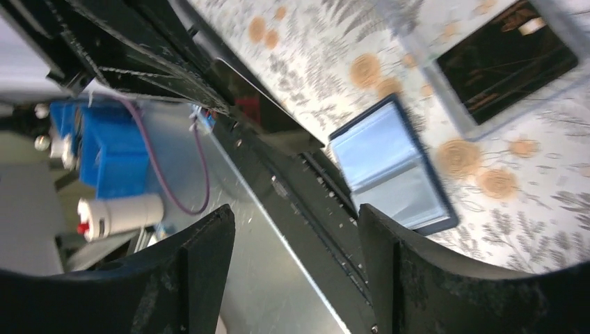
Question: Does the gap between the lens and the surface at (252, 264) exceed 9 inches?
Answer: yes

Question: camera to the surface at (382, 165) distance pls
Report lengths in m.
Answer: 0.347 metres

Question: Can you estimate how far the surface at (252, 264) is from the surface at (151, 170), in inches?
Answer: 16.8 inches

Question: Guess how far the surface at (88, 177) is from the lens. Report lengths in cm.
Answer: 83.1 centimetres

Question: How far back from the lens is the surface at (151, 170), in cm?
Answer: 78.6 centimetres

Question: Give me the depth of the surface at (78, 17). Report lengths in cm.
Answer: 15.2 centimetres

